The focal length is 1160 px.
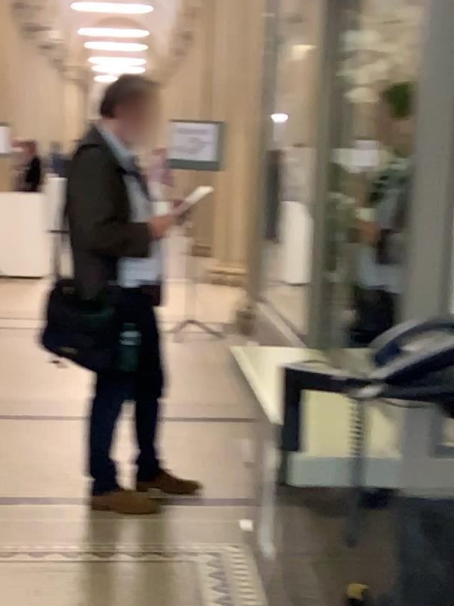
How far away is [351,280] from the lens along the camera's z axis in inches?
146

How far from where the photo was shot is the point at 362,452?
2.06 meters

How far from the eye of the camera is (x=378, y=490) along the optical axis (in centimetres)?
211

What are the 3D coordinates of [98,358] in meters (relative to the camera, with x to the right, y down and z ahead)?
(-0.53, 0.23, 4.83)

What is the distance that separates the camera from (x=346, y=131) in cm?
372

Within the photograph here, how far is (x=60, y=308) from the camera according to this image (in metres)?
4.85

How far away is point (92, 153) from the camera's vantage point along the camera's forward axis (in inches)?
188

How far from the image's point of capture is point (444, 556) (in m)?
2.13

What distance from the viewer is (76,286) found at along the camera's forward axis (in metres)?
4.83

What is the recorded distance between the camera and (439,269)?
6.81 feet
